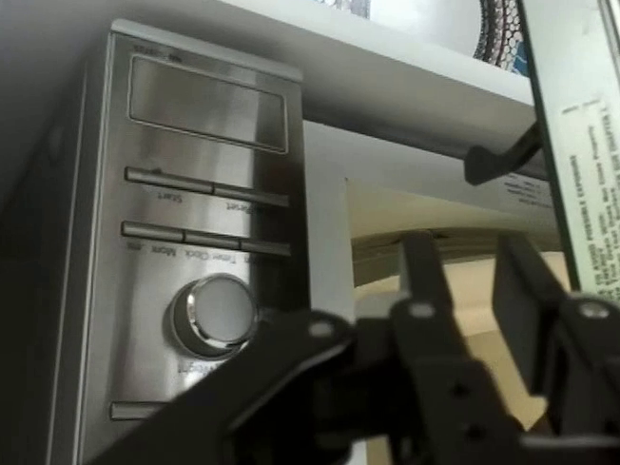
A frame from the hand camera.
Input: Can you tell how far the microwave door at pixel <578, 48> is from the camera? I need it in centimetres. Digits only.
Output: 21.6
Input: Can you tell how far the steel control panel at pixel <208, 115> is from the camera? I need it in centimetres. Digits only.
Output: 28.6
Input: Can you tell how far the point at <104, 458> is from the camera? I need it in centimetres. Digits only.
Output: 9.1
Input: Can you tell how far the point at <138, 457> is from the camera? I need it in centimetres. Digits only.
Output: 9.1
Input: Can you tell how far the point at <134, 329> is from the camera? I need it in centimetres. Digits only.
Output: 24.2
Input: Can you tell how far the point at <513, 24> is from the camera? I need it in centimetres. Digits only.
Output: 89.4
